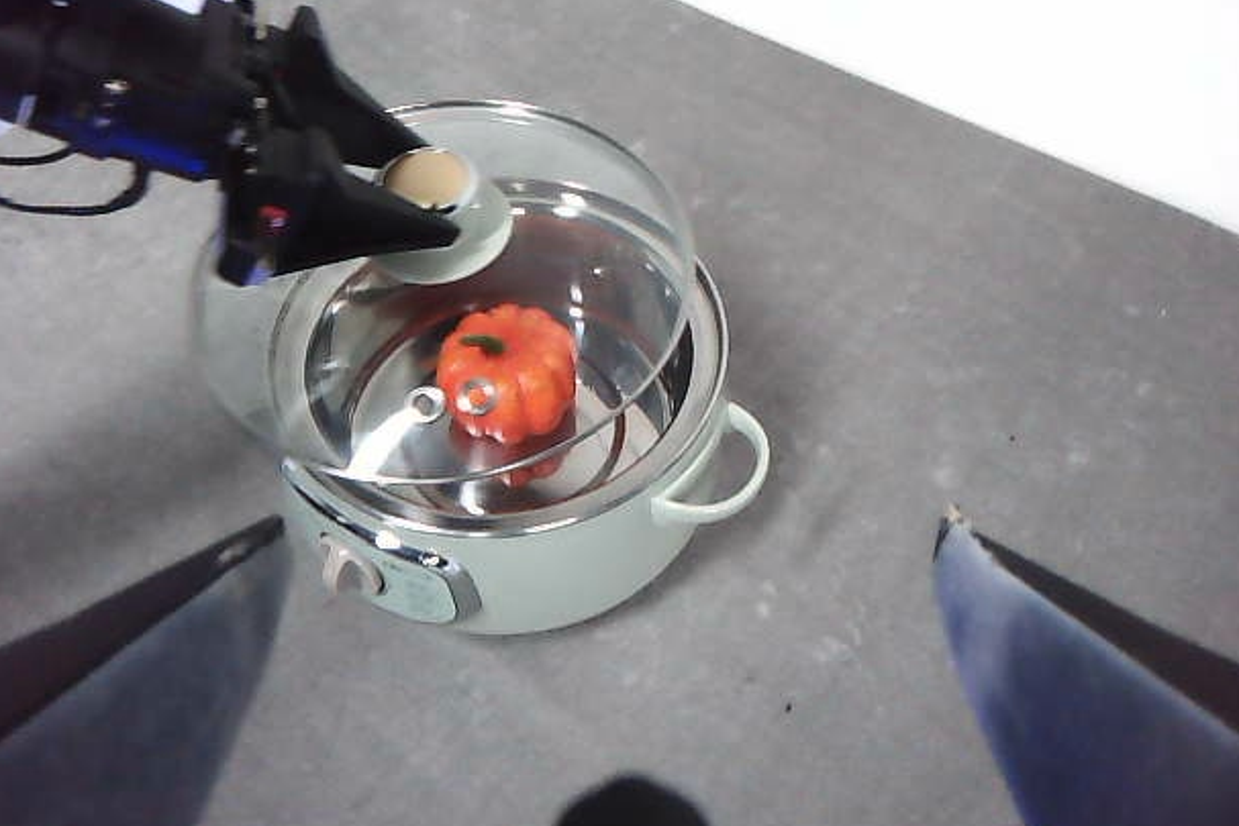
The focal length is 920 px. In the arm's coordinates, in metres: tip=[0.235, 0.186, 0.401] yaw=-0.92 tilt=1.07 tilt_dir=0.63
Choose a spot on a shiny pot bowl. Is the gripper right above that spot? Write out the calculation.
Shiny pot bowl: at (439, 555)
Spot straight below the gripper: below the picture
Offset right in the picture ~ -0.066 m
Offset up in the picture ~ 0.139 m
Picture right, in the arm's axes = (cos(yaw), sin(yaw)) = (cos(-0.92), sin(-0.92)) = (0.606, -0.796)
Picture up, in the arm's axes = (-sin(yaw), cos(yaw)) = (0.796, 0.606)
Move = offset right * picture right + offset up * picture up = -0.066 * (0.606, -0.796) + 0.139 * (0.796, 0.606) = (0.071, 0.137) m
Target = tip + move = (0.235, 0.186) + (0.071, 0.137) = (0.306, 0.323) m
Distance to move = sqrt(0.071**2 + 0.137**2) = 0.154 m
Lined up (within 0.02 m)? 0.154 >= 0.02, so no
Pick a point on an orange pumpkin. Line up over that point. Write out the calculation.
Orange pumpkin: at (507, 366)
Spot straight below the gripper: below the picture
Offset right in the picture ~ -0.045 m
Offset up in the picture ~ 0.252 m
Picture right, in the arm's axes = (cos(yaw), sin(yaw)) = (cos(-0.92), sin(-0.92)) = (0.606, -0.796)
Picture up, in the arm's axes = (-sin(yaw), cos(yaw)) = (0.796, 0.606)
Move = offset right * picture right + offset up * picture up = -0.045 * (0.606, -0.796) + 0.252 * (0.796, 0.606) = (0.173, 0.189) m
Target = tip + move = (0.235, 0.186) + (0.173, 0.189) = (0.408, 0.375) m
Distance to move = sqrt(0.173**2 + 0.189**2) = 0.256 m
Lined up to begin with (within 0.02 m)? 0.256 >= 0.02, so no
